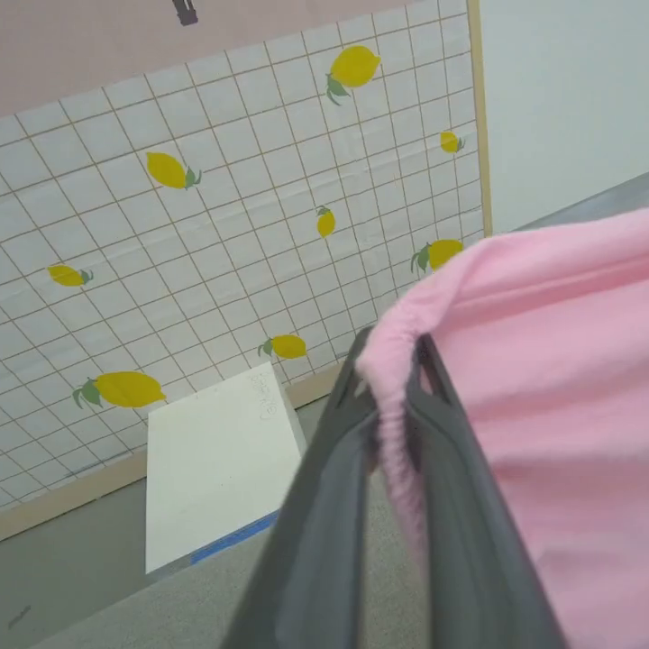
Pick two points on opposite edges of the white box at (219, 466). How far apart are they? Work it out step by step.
True size ~ 23.8 cm
Edges: (146, 498), (302, 432)
Apparent size = sqrt((302 - 146)**2 + (498 - 432)**2) = 169 px
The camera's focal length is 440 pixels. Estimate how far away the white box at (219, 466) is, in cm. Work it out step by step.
Distance from the camera = focal length * true size / apparent size = 440 * 23.8 / 169 = 62.0 cm
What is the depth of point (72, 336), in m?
0.628
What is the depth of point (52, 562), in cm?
72.6
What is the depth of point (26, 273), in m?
0.563
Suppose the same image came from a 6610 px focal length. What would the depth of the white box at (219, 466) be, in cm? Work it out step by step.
Distance from the camera = focal length * true size / apparent size = 6610 * 23.8 / 169 = 930.9 cm
